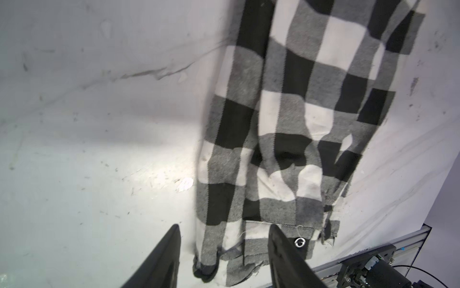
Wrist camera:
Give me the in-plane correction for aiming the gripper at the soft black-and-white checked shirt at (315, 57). 8.4cm to the right and 8.6cm up should do it.
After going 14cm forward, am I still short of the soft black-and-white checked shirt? no
